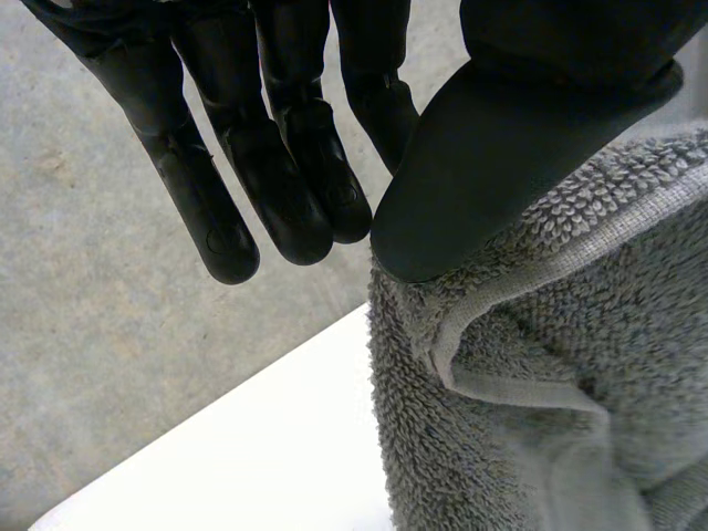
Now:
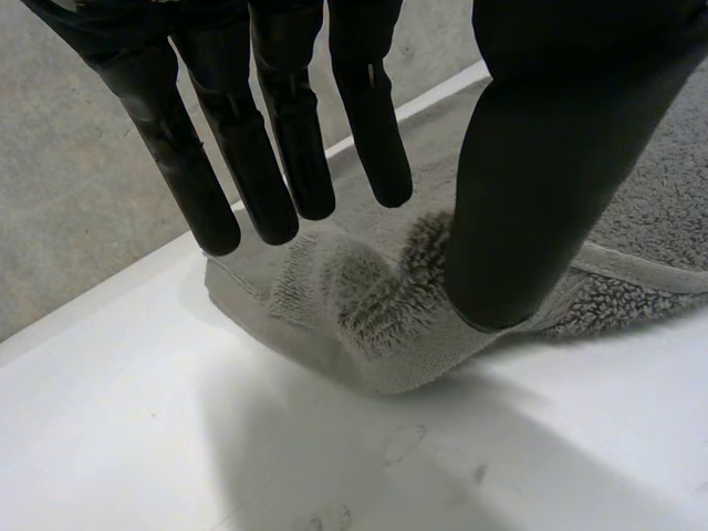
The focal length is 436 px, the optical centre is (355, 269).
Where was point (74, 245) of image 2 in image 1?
[110, 424]
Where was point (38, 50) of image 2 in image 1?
[92, 265]
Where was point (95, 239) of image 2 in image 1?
[129, 417]
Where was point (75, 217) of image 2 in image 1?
[113, 400]
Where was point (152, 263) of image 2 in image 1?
[178, 447]
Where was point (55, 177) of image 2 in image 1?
[98, 368]
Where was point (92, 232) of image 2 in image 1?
[126, 412]
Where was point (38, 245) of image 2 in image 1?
[79, 427]
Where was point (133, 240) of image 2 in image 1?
[162, 415]
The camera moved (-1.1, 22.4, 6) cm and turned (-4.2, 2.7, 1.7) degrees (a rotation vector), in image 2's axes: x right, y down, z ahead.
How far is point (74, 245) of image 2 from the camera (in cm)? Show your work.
Same point in image 1: (110, 424)
Lens distortion: small
Without the rotation = (110, 424) rotated by (4.2, -2.7, -1.7) degrees = (93, 400)
Disparity in y = 400 - 245 = 155 px
Pixels from centre = 400 - 269 = 131 px
Depth = (focal length * move down - pixels from centre * move ahead) / disparity = (436 * 22.4 - 131 * 6) / 155 = (9766.4 - 786) / 155 = 8980.4 / 155 = 57.9 cm
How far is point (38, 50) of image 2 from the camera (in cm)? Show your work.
Same point in image 1: (92, 265)
Lens distortion: small
Without the rotation = (92, 265) rotated by (4.2, -2.7, -1.7) degrees = (62, 241)
Disparity in y = 241 - 50 = 191 px
Pixels from centre = 241 - 269 = -28 px
Depth = (focal length * move down - pixels from centre * move ahead) / disparity = (436 * 22.4 - (-28) * 6) / 191 = (9766.4 - (-168)) / 191 = 9934.4 / 191 = 52.0 cm
